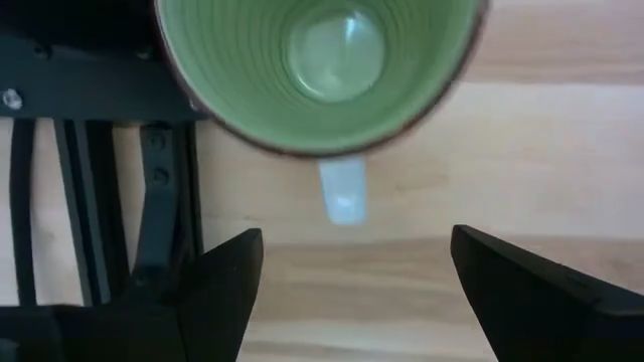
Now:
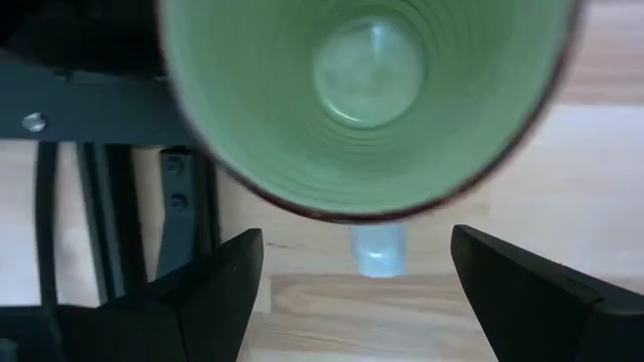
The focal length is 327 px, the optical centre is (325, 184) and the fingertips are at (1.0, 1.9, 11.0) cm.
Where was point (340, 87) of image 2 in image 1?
[312, 68]
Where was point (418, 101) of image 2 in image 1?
[381, 77]
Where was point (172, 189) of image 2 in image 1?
[153, 163]
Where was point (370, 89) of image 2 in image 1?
[341, 69]
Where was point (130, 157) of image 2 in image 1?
[111, 135]
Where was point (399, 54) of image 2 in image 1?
[366, 39]
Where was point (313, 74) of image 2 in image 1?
[288, 56]
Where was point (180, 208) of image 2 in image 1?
[162, 182]
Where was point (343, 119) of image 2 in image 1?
[316, 95]
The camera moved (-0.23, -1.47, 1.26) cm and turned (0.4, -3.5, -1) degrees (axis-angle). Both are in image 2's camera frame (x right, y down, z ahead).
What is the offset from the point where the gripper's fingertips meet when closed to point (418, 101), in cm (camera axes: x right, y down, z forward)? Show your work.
In image 1: (381, 77)
Lens distortion: small
With the camera's turn undone = (381, 77) rotated by (-0.4, 3.5, 1) degrees = (404, 79)
Parallax in y = 79 - 101 = -22 px
Pixels from centre = 79 - 184 = -105 px
Depth = (focal length × move down - pixels from centre × move ahead) / parallax = (327 × (-1.47) - (-105) × 1.26) / (-22) = (-480.69 - (-132.3)) / (-22) = -348.39 / (-22) = 15.8 cm
Right of the camera = (x - centre x) × depth / focal length = (418 - 325) × 15.8 / 327 = 4.5 cm
Down from the camera = (y - centre y) × depth / focal length = (101 - 184) × 15.8 / 327 = -4.0 cm
Offset = (right, down, depth) - fingertips = (4.5, -4.0, 15.8) - (1.0, 1.9, 11.0) = (3.5, -5.9, 4.8) cm
Between the fingers? no
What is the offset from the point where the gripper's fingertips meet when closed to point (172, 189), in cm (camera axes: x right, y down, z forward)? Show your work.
In image 1: (153, 163)
Lens distortion: small
With the camera's turn undone = (153, 163) rotated by (-0.4, 3.5, 1) degrees = (178, 163)
Parallax in y = 163 - 189 = -26 px
Pixels from centre = 163 - 184 = -21 px
Depth = (focal length × move down - pixels from centre × move ahead) / parallax = (327 × (-1.47) - (-21) × 1.26) / (-26) = (-480.69 - (-26.46)) / (-26) = -454.23 / (-26) = 17.5 cm
Right of the camera = (x - centre x) × depth / focal length = (172 - 325) × 17.5 / 327 = -8.2 cm
Down from the camera = (y - centre y) × depth / focal length = (189 - 184) × 17.5 / 327 = 0.3 cm
Offset = (right, down, depth) - fingertips = (-8.2, 0.3, 17.5) - (1.0, 1.9, 11.0) = (-9.2, -1.6, 6.5) cm
Between the fingers? no
